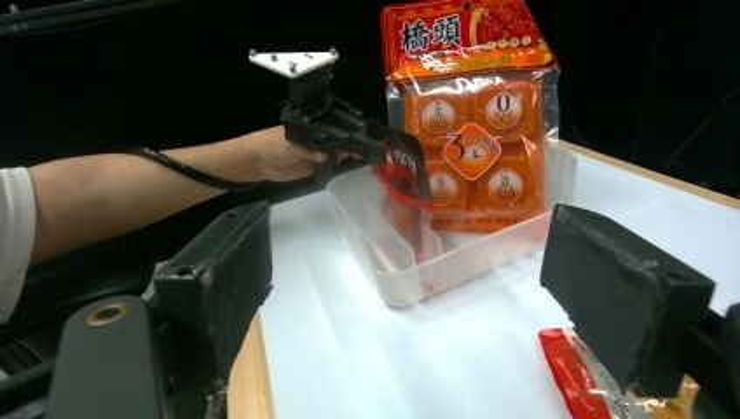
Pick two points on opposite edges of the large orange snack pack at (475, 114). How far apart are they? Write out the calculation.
Real size ~ 18.1 cm
Opposite edges: (389, 121), (558, 109)
Size in the image = sqrt((558 - 389)**2 + (121 - 109)**2) = 169 px
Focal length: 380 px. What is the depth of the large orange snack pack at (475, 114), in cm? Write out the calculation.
Distance from the camera = focal length * real size / size in the image = 380 * 18.1 / 169 = 40.7 cm
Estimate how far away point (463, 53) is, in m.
0.413
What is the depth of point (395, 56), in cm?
43.4
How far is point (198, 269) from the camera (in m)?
0.065
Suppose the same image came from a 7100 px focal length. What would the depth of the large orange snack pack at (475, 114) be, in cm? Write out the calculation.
Distance from the camera = focal length * real size / size in the image = 7100 * 18.1 / 169 = 760.4 cm
